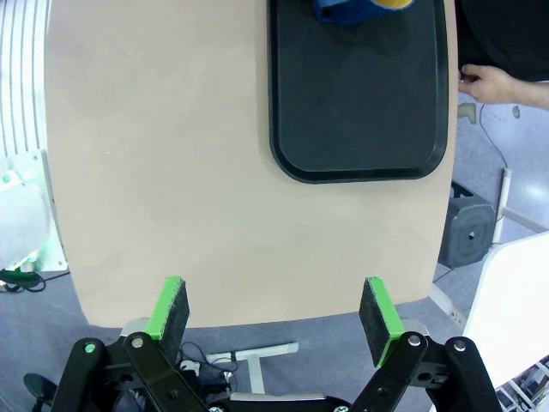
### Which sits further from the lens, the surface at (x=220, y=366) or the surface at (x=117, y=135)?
the surface at (x=220, y=366)

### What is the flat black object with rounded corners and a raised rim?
A tray

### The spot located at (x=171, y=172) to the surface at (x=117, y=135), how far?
88 mm

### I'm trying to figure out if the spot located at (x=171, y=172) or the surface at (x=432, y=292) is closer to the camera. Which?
the spot located at (x=171, y=172)

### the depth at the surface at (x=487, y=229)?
1092 mm

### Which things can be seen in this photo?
A beige table, a black tray, a partly visible blue and yellow object, a black gripper with green-edged fingers, a person's hand, cables and a white surface at the right.

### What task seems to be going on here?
Possibly a robot tabletop handling task

